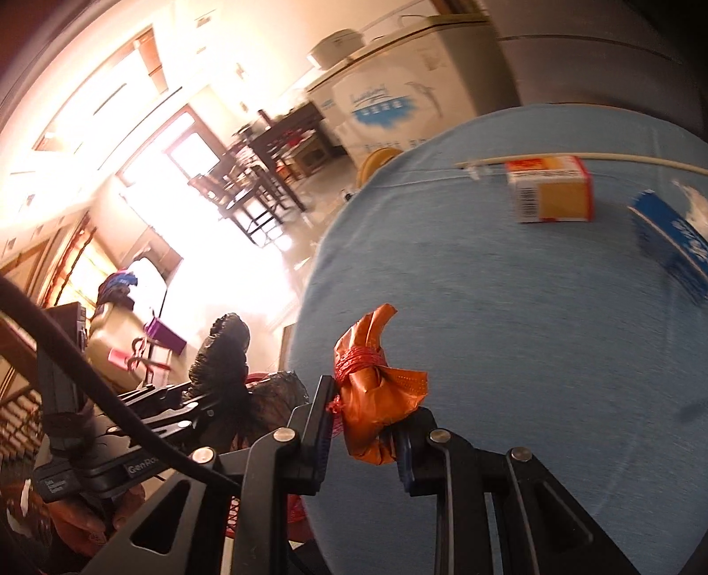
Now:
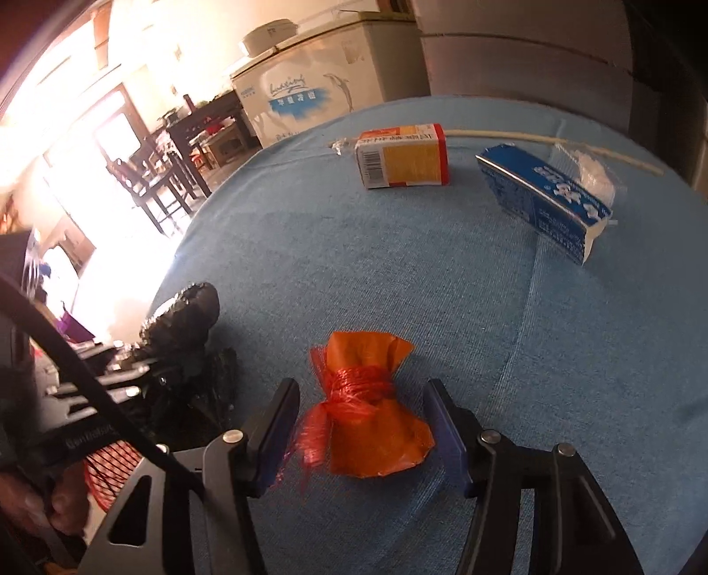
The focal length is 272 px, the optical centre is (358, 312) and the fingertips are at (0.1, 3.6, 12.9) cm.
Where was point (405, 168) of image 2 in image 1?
[558, 205]
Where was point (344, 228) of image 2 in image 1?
[512, 267]
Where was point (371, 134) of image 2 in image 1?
[517, 165]
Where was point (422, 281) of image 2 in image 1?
[593, 327]
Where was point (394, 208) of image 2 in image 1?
[552, 246]
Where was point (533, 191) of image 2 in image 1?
[676, 248]
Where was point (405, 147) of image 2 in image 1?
[558, 185]
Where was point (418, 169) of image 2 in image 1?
[569, 206]
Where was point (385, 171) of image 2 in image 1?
[540, 207]
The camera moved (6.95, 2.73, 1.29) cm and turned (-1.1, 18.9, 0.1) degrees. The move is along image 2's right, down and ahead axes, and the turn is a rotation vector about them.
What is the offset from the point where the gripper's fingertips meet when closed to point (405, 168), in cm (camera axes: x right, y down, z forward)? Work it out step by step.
Match in image 1: (558, 205)
Lens distortion: too large to triangulate
Estimated depth ~ 21.7 cm
Right of the camera ~ 4.2 cm
Down from the camera ~ -12.9 cm
Offset = (right, down, depth) - fingertips = (4.2, -12.9, 21.7) - (0.1, 3.6, 12.9) = (4.1, -16.5, 8.8) cm
Between the fingers? no
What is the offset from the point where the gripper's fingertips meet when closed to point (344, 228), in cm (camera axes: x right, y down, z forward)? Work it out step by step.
Match in image 1: (512, 267)
Lens distortion: too large to triangulate
Estimated depth ~ 21.6 cm
Right of the camera ~ -1.2 cm
Down from the camera ~ -6.9 cm
Offset = (right, down, depth) - fingertips = (-1.2, -6.9, 21.6) - (0.1, 3.6, 12.9) = (-1.3, -10.5, 8.7) cm
Between the fingers? no
